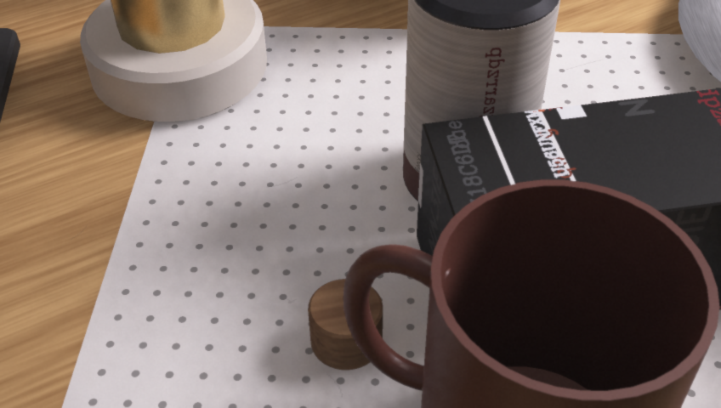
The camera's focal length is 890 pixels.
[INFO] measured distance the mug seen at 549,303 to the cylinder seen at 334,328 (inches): 4
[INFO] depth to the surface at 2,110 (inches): 20
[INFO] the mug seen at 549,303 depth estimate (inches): 14
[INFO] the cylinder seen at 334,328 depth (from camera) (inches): 15
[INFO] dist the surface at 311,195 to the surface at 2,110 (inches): 8
